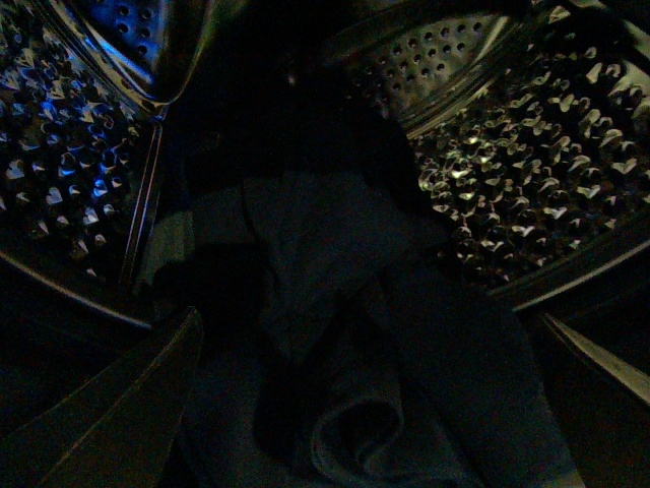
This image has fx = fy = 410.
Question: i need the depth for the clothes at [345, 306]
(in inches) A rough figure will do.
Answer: about 10 inches

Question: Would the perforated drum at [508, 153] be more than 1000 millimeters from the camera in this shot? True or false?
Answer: false

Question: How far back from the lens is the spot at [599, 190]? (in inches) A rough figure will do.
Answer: about 13 inches

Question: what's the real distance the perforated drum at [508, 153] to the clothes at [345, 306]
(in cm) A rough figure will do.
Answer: about 29 centimeters

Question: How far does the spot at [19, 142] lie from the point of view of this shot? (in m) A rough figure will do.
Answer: about 0.28 meters

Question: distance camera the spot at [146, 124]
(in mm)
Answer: about 436 millimeters

